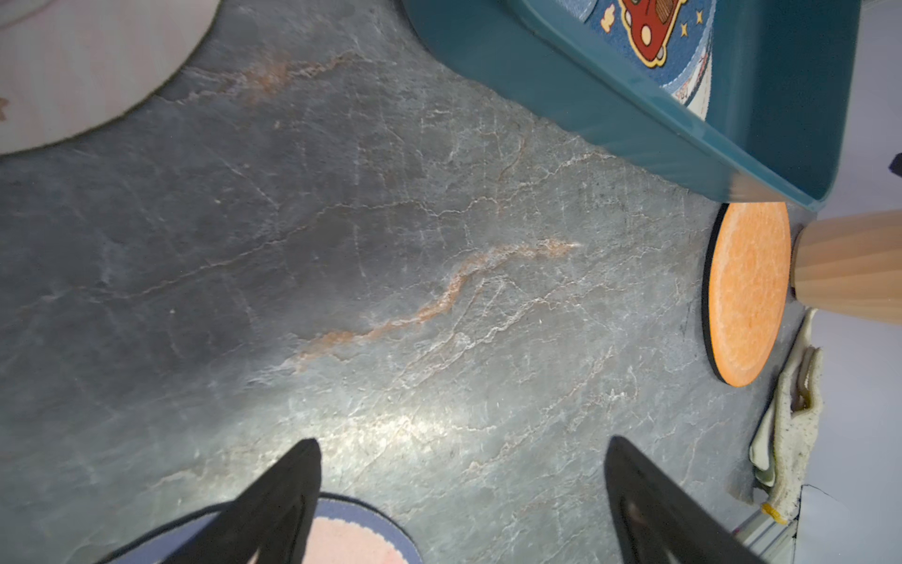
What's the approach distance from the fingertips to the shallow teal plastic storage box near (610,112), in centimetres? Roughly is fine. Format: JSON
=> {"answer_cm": 10}
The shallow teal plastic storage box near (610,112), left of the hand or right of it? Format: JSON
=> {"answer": "right"}
